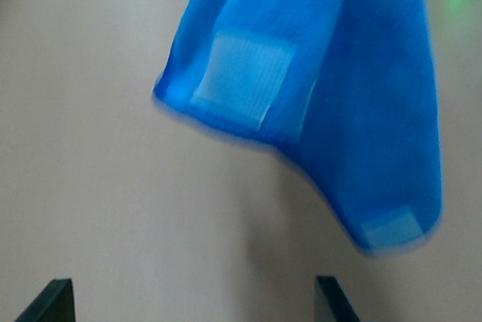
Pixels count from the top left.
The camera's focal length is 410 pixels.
1. Report the depth value at the bright blue towel located at [300, 56].
202 millimetres.
2. Compute the lateral displacement of the bright blue towel located at [300, 56] from the center of the fingertips.
50 millimetres to the right.
3. wrist view, how much up or down to line the jaws with the bright blue towel located at [300, 56]?
96 millimetres up.
